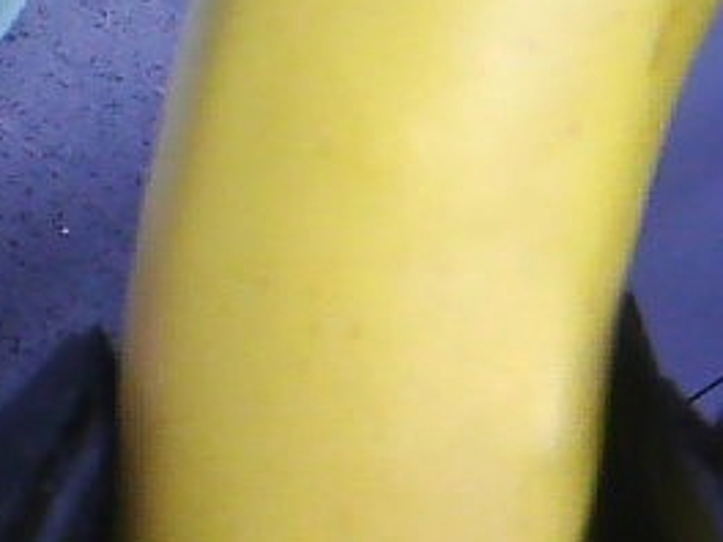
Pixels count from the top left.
I'd like to know the distance between the point at <434, 201> and the point at <354, 521>. In mm, please. Answer in JSON.
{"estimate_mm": 23}

What depth does the camera see the point at <354, 521> at, in mm? Answer in JSON.
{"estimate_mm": 95}

Could you estimate how far the point at <518, 168> is from the camera, in mm? Answer in JSON.
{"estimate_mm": 92}

Depth estimate for the point at <340, 36>, please. In mm, please. Answer in JSON.
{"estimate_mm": 91}

does the point at <113, 223> exceed 600 mm in distance from the camera
Answer in JSON.
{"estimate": false}

I'd like the distance from the camera to the point at <214, 365>. In mm, please. Answer in JSON.
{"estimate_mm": 96}

What's the z-distance of the point at <434, 201> from the camera, in mm? Answer in JSON.
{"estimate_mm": 91}

Guess how far the point at <360, 532> is from the lens. In mm, please. Answer in JSON.
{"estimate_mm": 95}

